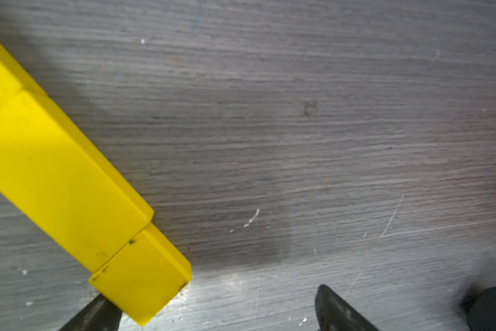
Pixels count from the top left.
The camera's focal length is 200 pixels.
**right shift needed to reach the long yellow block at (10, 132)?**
no

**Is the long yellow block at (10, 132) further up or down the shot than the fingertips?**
up

